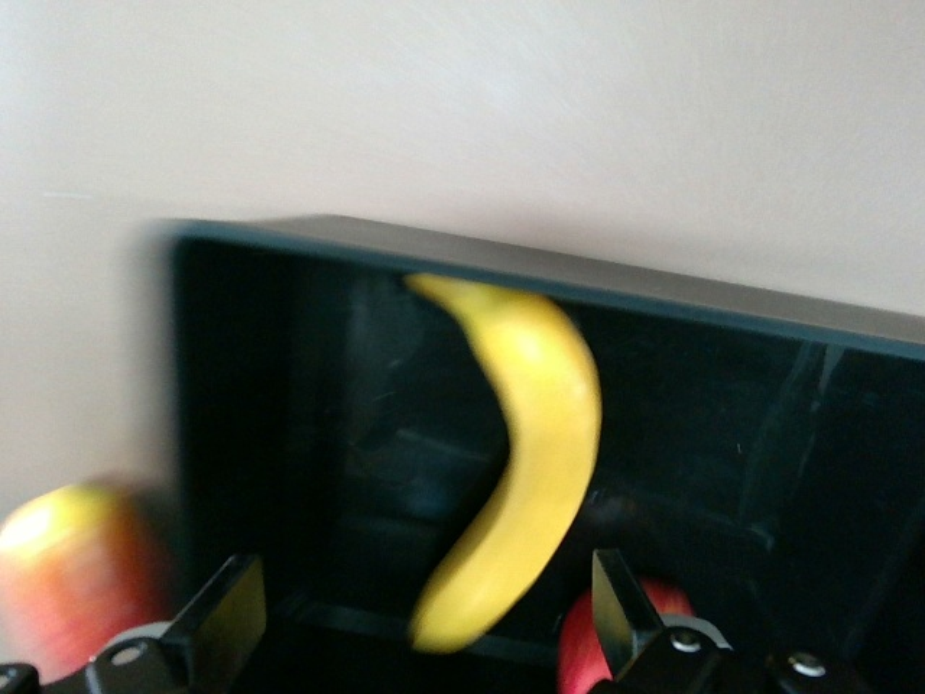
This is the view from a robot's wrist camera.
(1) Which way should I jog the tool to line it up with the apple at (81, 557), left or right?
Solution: Easy: left.
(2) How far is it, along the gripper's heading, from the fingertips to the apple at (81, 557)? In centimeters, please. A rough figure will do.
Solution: About 10 cm.
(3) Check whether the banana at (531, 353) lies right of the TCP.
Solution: yes
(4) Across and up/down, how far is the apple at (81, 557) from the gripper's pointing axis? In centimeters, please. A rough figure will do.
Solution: In gripper coordinates, pointing the fingers straight at the apple at (81, 557) calls for a shift of 18 cm to the left and 5 cm down.
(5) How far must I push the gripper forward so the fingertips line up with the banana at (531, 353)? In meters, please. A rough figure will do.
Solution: 0.03 m from the fingertips.
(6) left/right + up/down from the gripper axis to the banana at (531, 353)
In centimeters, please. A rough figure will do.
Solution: Go 3 cm to the right and 6 cm up.
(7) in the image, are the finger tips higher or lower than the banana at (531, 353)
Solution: The finger tips are lower in the image.
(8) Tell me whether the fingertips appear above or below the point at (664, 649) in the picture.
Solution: In the picture, the fingertips are above the point at (664, 649).
